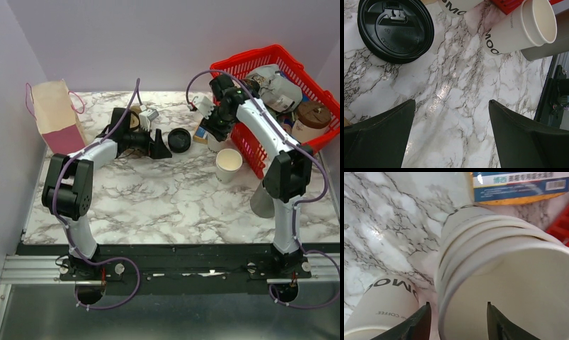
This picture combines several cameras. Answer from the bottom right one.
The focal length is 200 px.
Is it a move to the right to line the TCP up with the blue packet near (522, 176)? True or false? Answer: true
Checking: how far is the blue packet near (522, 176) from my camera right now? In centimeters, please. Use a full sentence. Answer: The blue packet near (522, 176) appears at a camera distance of 19.4cm.
